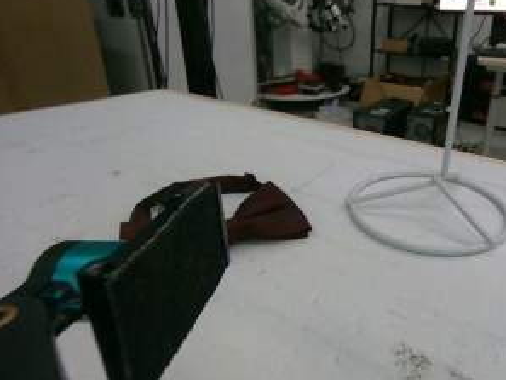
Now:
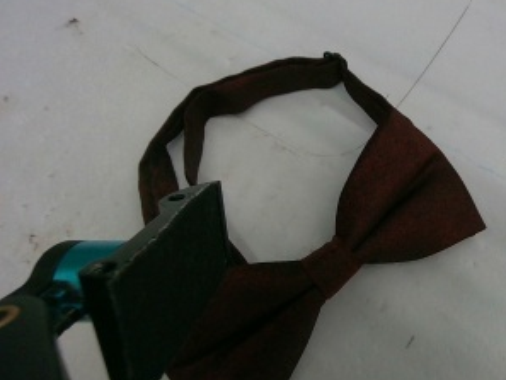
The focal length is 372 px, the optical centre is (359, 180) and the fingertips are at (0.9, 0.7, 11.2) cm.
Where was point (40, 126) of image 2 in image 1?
[80, 203]
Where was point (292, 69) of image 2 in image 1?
[227, 180]
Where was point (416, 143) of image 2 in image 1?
[278, 193]
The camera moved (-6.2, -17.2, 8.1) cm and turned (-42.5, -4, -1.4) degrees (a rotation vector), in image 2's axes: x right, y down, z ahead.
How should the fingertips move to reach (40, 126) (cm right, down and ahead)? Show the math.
Same point in image 1: (80, 203)
Lens distortion: small
Without the rotation = (80, 203) rotated by (42.5, 4, 1.4) degrees = (52, -122)
Parallax in y = -122 - 126 = -248 px
Pixels from centre = -122 - 180 = -302 px
Depth = (focal length × move down - pixels from centre × move ahead) / parallax = (372 × (-17.2) - (-302) × 8.1) / (-248) = (-6398.4 - (-2446.2)) / (-248) = -3952.2 / (-248) = 15.9 cm
Right of the camera ≈ -13.8 cm
Down from the camera ≈ -2.3 cm
Offset = (right, down, depth) - fingertips = (-13.8, -2.3, 15.9) - (0.9, 0.7, 11.2) = (-14.7, -3.0, 4.7) cm
Would closing now pinch that exact spot? no
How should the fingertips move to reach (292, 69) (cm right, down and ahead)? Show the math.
Same point in image 1: (227, 180)
Lens distortion: small
Without the rotation = (227, 180) rotated by (42.5, 4, 1.4) degrees = (220, -161)
Parallax in y = -161 - 69 = -230 px
Pixels from centre = -161 - 180 = -341 px
Depth = (focal length × move down - pixels from centre × move ahead) / parallax = (372 × (-17.2) - (-341) × 8.1) / (-230) = (-6398.4 - (-2762.1)) / (-230) = -3636.3 / (-230) = 15.8 cm
Right of the camera = (x - centre x) × depth / focal length = (292 - 359) × 15.8 / 372 = -2.8 cm
Down from the camera = (y - centre y) × depth / focal length = (69 - 180) × 15.8 / 372 = -4.7 cm
Offset = (right, down, depth) - fingertips = (-2.8, -4.7, 15.8) - (0.9, 0.7, 11.2) = (-3.7, -5.4, 4.6) cm
Would closing now pinch that exact spot? no
